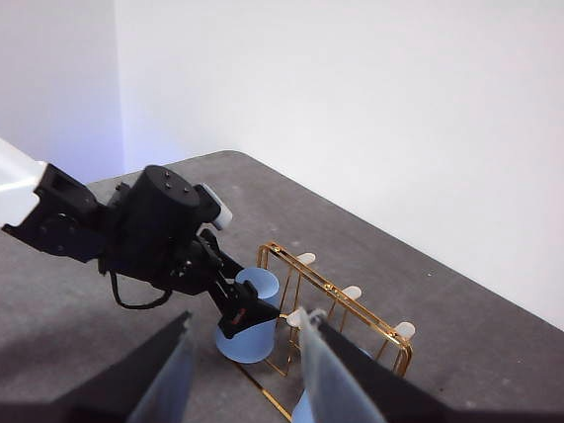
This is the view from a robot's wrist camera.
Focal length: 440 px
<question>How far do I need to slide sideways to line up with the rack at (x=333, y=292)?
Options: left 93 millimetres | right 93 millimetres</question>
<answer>right 93 millimetres</answer>
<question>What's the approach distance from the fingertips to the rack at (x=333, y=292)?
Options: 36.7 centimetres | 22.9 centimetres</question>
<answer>36.7 centimetres</answer>
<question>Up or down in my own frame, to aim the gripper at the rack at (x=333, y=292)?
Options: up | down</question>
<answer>down</answer>
